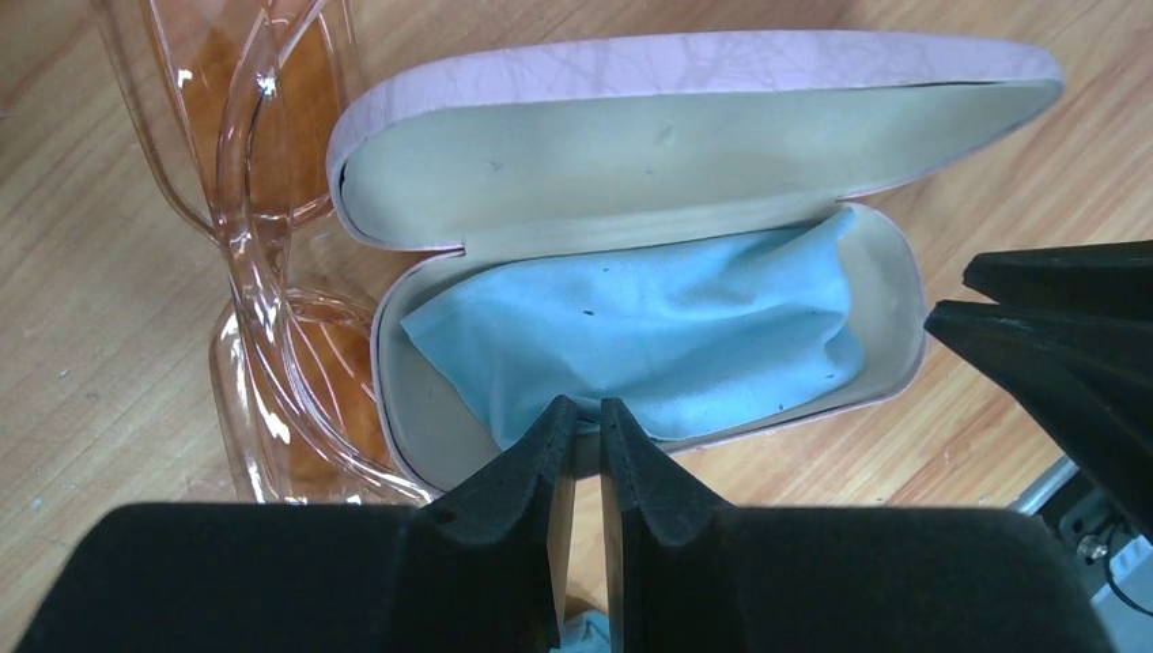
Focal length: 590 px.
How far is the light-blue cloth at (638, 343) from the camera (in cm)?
16.7
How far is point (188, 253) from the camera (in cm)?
13.3
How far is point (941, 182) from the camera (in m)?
0.198
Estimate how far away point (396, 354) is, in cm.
14.2
